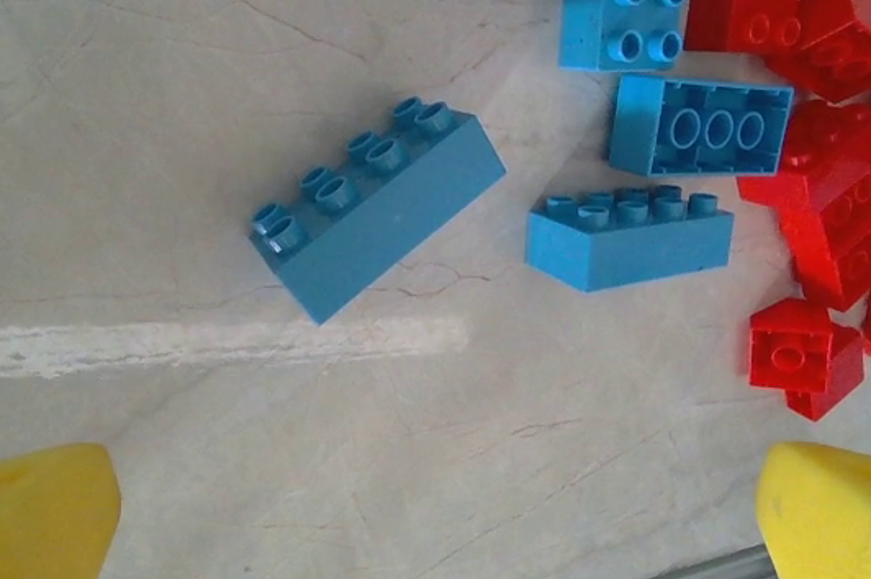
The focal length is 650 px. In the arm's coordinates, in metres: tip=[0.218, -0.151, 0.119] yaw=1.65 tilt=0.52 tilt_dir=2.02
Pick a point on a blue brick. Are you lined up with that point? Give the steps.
Blue brick: at (678, 126)
Where the gripper would land: (259, 274)
Gap right in the image: about 0.137 m
Gap up in the image: about 0.035 m
Image right, in the arm's axes = (cos(yaw), sin(yaw)) = (cos(1.65), sin(1.65)) = (-0.079, 0.997)
Image up, in the arm's axes = (-sin(yaw), cos(yaw)) = (-0.997, -0.079)
Move = gap right * image right + gap up * image up = 0.137 * (-0.079, 0.997) + 0.035 * (-0.997, -0.079) = (-0.046, 0.134) m
Target = tip + move = (0.218, -0.151) + (-0.046, 0.134) = (0.172, -0.017) m
Distance to move = sqrt((-0.046)^2 + 0.134^2) = 0.142 m
Lined up (within 0.02 m)? 0.142 >= 0.02, so no
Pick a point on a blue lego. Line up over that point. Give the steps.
Blue lego: at (359, 216)
Where the gripper would land: (259, 274)
Gap right in the image: about 0.018 m
Gap up in the image: about 0.022 m
Image right, in the arm's axes = (cos(yaw), sin(yaw)) = (cos(1.65), sin(1.65)) = (-0.079, 0.997)
Image up, in the arm's axes = (-sin(yaw), cos(yaw)) = (-0.997, -0.079)
Move = gap right * image right + gap up * image up = 0.018 * (-0.079, 0.997) + 0.022 * (-0.997, -0.079) = (-0.023, 0.016) m
Target = tip + move = (0.218, -0.151) + (-0.023, 0.016) = (0.195, -0.135) m
Distance to move = sqrt((-0.023)^2 + 0.016^2) = 0.028 m
Lined up to begin with (within 0.02 m)? 0.028 >= 0.02, so no
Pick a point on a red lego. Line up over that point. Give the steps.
Red lego: at (857, 44)
Where the gripper would land: (259, 274)
Gap right in the image: about 0.207 m
Gap up in the image: about 0.062 m
Image right, in the arm's axes = (cos(yaw), sin(yaw)) = (cos(1.65), sin(1.65)) = (-0.079, 0.997)
Image up, in the arm's axes = (-sin(yaw), cos(yaw)) = (-0.997, -0.079)
Move = gap right * image right + gap up * image up = 0.207 * (-0.079, 0.997) + 0.062 * (-0.997, -0.079) = (-0.078, 0.201) m
Target = tip + move = (0.218, -0.151) + (-0.078, 0.201) = (0.140, 0.050) m
Distance to move = sqrt((-0.078)^2 + 0.201^2) = 0.216 m
Lined up to begin with (within 0.02 m)? 0.216 >= 0.02, so no
